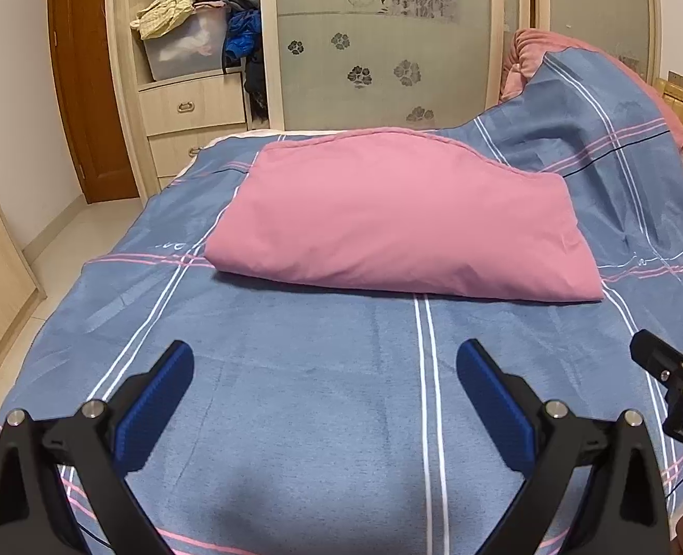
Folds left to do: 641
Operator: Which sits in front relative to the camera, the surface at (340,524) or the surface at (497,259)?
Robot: The surface at (340,524)
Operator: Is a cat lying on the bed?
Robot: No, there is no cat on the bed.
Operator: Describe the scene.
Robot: A bed with a blue striped cover has a large pink fabric item lying on it. Behind it are pale cabinets with drawers, a storage bin and a panel with flower-like or paw-like prints. Dark gripper fingers with blue pads reach in from the bottom of the view.
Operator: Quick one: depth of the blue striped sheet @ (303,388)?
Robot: 275 millimeters
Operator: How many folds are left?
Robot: There are 641 folds left to do.
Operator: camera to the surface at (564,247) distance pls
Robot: 380 millimeters
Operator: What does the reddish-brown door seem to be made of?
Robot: It seems to be made of wood.
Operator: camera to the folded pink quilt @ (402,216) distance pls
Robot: 352 millimeters
